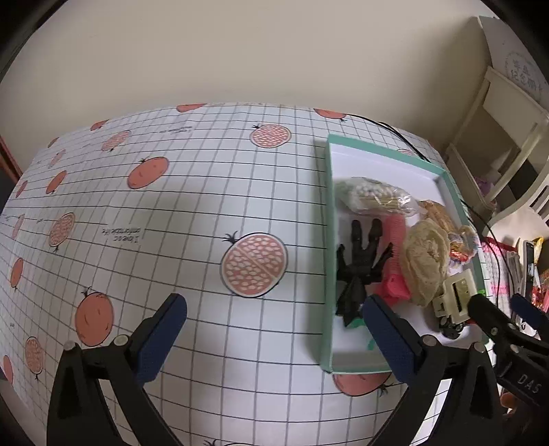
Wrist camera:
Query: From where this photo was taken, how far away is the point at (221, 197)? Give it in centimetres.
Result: About 24.2 cm.
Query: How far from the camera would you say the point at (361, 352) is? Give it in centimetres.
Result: It's 16.2 cm away.
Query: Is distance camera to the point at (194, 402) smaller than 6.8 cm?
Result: nope
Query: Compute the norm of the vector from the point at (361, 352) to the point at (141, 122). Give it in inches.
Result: 21.1 in or so.
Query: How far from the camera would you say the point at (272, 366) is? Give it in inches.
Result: Depth: 6.2 in.
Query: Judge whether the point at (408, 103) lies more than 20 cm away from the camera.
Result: yep
